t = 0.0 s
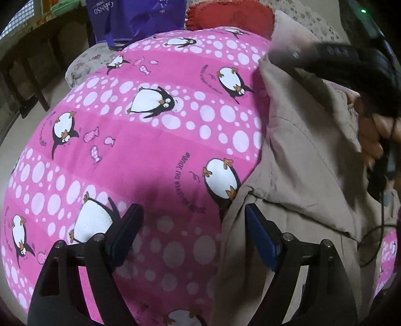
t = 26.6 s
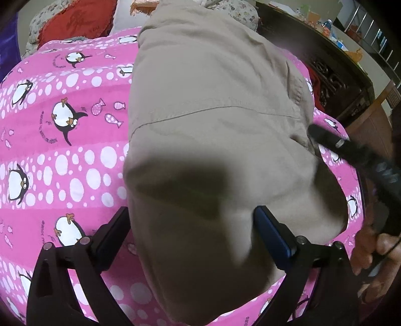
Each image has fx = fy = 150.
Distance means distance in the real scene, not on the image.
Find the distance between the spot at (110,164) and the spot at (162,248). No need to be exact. around 98mm
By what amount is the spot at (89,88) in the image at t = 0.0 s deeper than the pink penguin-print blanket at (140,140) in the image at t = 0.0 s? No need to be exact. around 21mm
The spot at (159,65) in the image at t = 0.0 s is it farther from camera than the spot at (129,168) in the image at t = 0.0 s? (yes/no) yes
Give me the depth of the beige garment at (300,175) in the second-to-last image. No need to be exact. around 109mm
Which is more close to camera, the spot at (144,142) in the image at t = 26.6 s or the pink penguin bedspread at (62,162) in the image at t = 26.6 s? the spot at (144,142) in the image at t = 26.6 s
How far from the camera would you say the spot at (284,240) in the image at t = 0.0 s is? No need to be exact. around 69mm
